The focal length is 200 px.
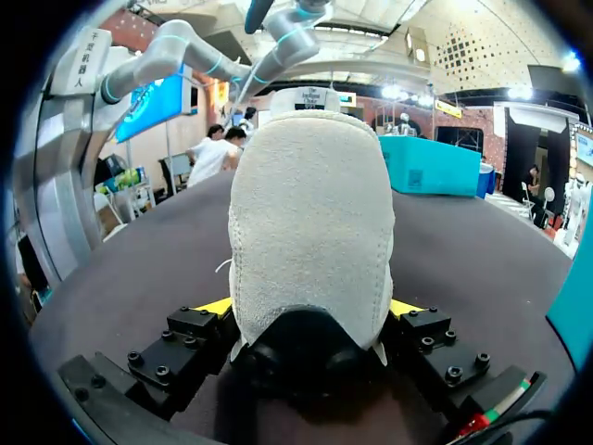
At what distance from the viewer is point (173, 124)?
2.646 meters

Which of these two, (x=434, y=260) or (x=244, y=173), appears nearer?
(x=244, y=173)

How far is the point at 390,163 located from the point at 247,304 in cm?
50.9

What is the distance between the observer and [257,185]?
0.215 feet

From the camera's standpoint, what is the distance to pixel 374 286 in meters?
0.068

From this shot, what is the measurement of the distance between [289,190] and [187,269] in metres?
0.179

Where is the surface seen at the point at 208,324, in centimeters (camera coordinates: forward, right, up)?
(6.5, -4.1, -3.9)

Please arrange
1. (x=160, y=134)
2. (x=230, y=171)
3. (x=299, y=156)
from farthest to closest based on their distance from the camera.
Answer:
(x=160, y=134)
(x=230, y=171)
(x=299, y=156)

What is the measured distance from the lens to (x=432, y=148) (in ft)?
1.250

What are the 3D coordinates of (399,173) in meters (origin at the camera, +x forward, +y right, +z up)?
(0.426, 0.219, 0.132)

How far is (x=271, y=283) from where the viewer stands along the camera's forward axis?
6.5 centimetres

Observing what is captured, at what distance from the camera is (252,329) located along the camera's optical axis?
6.7 cm

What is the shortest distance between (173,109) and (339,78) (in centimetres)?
638.1

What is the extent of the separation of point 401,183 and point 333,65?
6.769 meters

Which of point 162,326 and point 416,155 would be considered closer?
point 162,326

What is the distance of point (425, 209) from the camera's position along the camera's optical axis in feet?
1.107

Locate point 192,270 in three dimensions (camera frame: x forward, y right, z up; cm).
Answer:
(17.7, -12.5, -4.5)

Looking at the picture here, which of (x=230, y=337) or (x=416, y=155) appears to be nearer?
(x=230, y=337)

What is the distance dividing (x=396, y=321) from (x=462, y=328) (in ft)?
0.286

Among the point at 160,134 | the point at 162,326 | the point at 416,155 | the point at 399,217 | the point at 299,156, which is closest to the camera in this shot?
the point at 299,156

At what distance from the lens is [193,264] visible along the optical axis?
0.611ft

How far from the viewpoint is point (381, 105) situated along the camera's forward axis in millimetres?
5245

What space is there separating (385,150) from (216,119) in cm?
482.7
